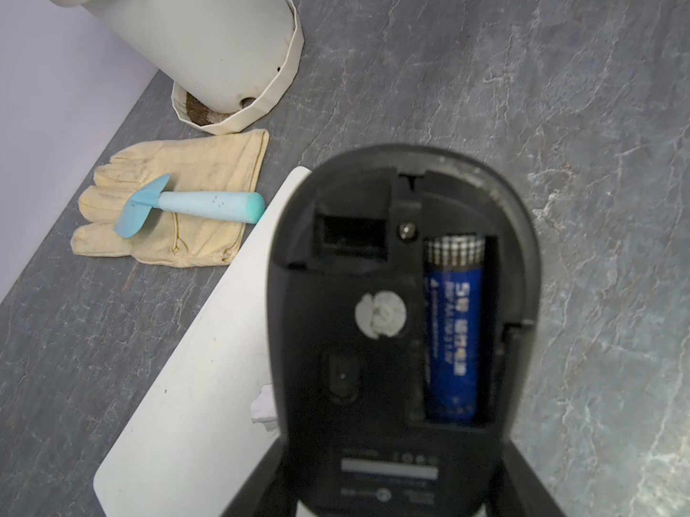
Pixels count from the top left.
Query: Which direction, left or right, aligns the end effector with the blue battery?
Result: right
Query: As viewed from the wrist camera, by how much is the blue battery above or below the gripper's line, in centimetres? Number only. Count up as positive.
Result: +5.9
